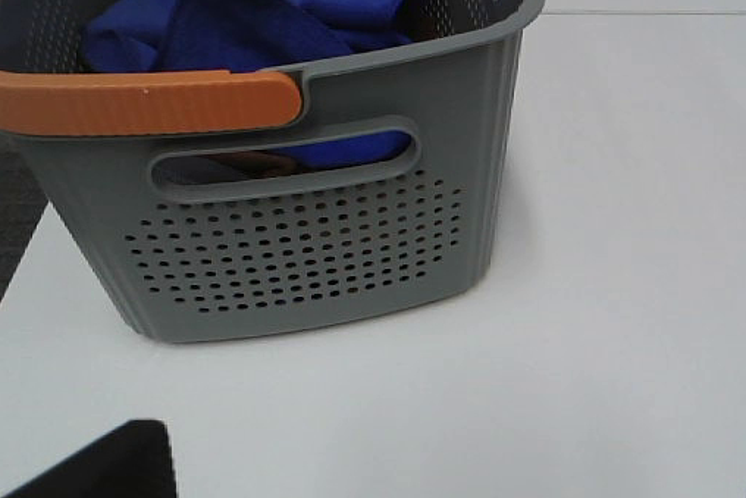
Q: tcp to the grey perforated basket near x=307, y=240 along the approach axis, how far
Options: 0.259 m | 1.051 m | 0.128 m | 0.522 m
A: 0.259 m
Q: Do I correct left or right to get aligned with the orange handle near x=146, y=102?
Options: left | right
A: left
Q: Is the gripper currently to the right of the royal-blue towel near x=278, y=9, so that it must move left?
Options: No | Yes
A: Yes
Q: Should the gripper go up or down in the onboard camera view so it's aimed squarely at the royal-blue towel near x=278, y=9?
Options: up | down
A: up
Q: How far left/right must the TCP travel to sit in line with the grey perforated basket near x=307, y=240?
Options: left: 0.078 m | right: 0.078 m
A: left: 0.078 m
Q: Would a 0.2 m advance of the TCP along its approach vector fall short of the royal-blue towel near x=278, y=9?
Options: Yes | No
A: Yes
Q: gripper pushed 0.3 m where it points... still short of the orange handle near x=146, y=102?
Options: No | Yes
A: No
